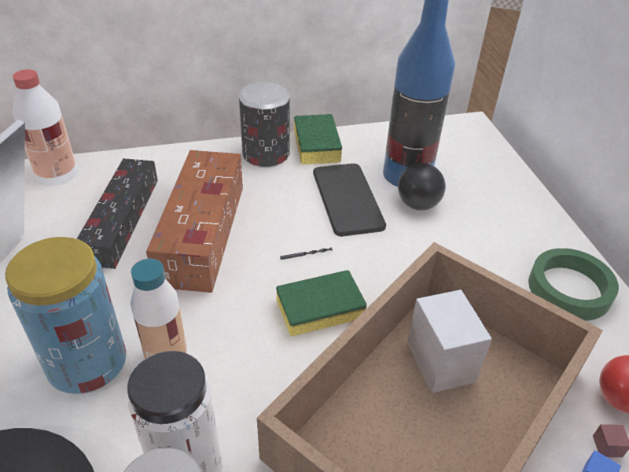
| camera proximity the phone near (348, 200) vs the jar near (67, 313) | The jar |
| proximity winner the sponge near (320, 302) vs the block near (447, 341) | The block |
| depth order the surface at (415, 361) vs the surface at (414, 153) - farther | The surface at (414, 153) |
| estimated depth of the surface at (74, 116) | 97 cm |
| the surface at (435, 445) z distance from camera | 59 cm |
